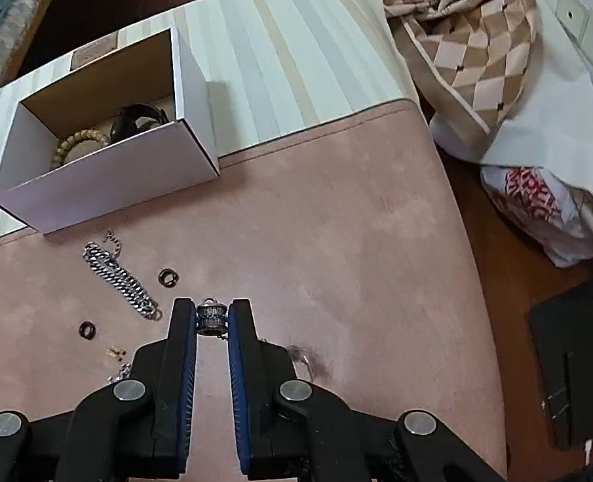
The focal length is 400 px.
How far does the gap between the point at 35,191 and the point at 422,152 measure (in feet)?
0.958

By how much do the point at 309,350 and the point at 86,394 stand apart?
16.1 centimetres

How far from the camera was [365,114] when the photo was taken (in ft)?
0.991

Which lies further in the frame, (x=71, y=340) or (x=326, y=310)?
(x=71, y=340)

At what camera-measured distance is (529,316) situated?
23.89 inches

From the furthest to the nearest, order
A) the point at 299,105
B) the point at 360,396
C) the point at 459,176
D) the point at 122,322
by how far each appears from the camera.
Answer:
the point at 459,176, the point at 299,105, the point at 122,322, the point at 360,396

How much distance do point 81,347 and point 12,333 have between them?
84mm

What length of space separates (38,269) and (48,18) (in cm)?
189.7

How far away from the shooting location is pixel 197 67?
12.69 inches

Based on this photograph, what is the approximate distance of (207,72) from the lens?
360 mm

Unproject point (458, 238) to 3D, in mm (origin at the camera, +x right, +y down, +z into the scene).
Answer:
(107, 0, 250)

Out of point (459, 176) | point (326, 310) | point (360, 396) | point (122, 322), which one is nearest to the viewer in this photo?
point (360, 396)

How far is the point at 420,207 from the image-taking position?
0.860 ft

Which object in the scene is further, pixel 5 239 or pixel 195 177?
pixel 5 239

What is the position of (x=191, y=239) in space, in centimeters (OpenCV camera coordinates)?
(-7.5, -0.1, 28.5)

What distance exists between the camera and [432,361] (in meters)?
0.222

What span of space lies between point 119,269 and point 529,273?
26.01 inches

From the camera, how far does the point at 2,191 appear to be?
265 mm

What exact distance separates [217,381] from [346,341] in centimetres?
8.3

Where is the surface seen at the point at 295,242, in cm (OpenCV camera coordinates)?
(-0.1, 0.1, 27.0)

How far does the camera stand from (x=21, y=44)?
0.675m

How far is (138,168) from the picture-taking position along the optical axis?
26.9 centimetres
